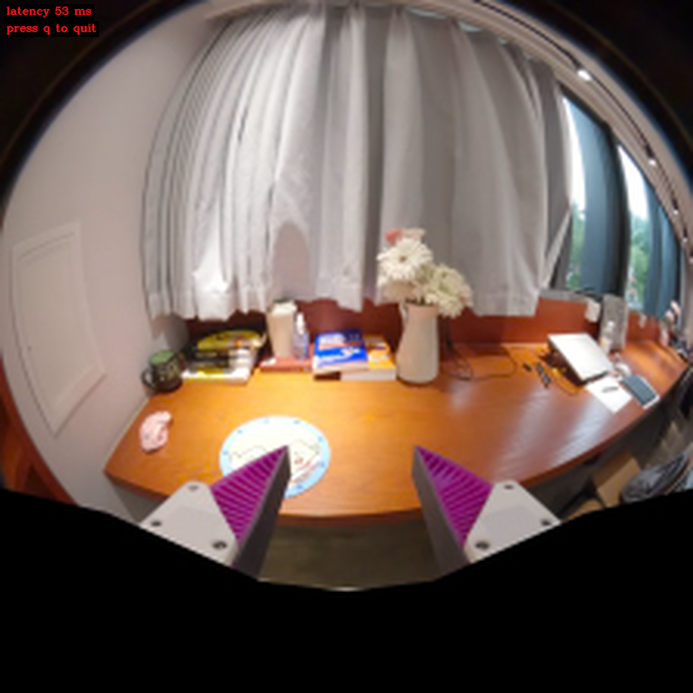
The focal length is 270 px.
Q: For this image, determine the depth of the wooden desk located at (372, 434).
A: Around 542 millimeters.
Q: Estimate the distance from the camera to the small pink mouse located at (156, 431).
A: Around 457 millimeters.
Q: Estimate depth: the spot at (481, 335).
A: Around 926 millimeters.
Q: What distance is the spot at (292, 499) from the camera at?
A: Around 394 millimeters.
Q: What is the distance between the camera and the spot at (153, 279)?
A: Around 600 millimeters.
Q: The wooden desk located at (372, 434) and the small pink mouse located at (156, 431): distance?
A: Around 477 millimeters.
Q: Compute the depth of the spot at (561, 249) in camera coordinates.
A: Around 774 millimeters.
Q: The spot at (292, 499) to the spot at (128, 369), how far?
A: Around 524 millimeters.
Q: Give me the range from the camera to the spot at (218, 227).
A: Around 563 millimeters.
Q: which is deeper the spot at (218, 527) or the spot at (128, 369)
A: The spot at (128, 369).
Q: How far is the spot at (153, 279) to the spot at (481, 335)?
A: Around 1106 millimeters.
